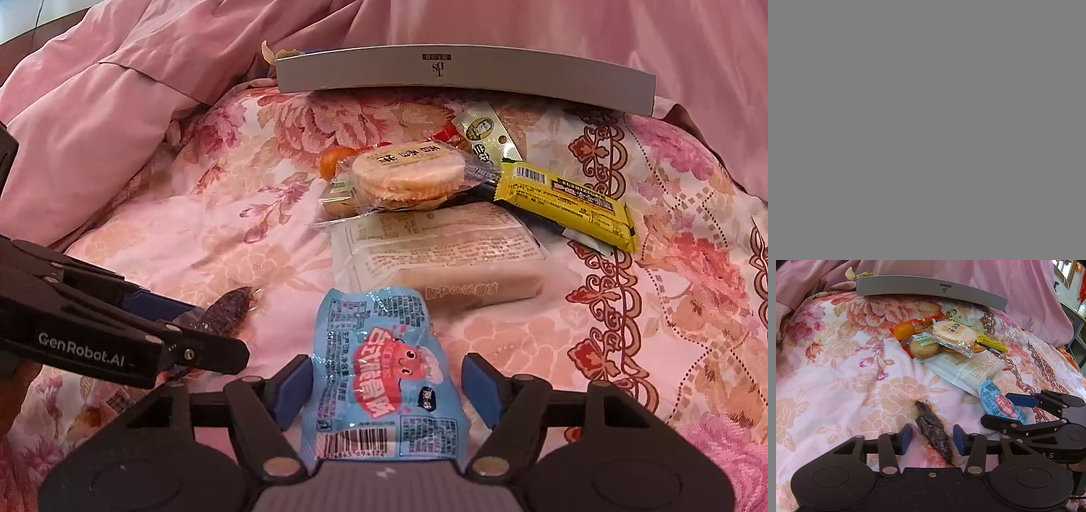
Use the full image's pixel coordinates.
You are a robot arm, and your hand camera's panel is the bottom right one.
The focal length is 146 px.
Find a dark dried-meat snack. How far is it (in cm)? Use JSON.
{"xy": [934, 430], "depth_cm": 14.2}
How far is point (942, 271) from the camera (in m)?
0.380
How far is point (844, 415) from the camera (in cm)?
14.3
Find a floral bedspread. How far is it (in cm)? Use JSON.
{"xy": [834, 380], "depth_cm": 16.3}
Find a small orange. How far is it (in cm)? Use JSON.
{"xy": [903, 331], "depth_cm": 22.0}
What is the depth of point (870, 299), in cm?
21.7
